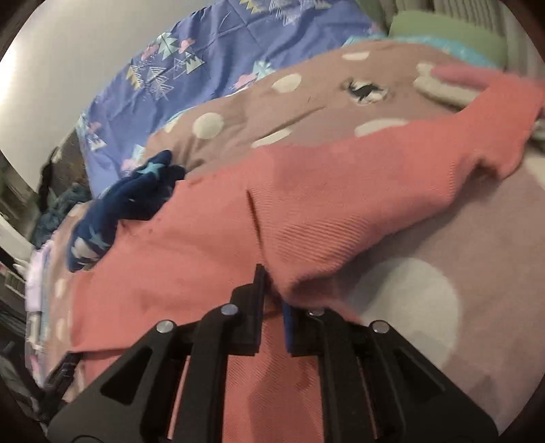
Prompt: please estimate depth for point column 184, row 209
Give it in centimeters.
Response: 20.6 centimetres

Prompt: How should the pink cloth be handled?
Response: Grip it gently by a fold and lift slowly so it doesn't snag or drag the other fabrics.

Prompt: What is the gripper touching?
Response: Pink fabric

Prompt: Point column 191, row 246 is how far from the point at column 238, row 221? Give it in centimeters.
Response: 5.1 centimetres

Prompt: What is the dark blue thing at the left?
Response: It is a bunched-up piece of dark blue fabric with a lighter pattern.

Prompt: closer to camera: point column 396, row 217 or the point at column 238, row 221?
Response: Point column 396, row 217

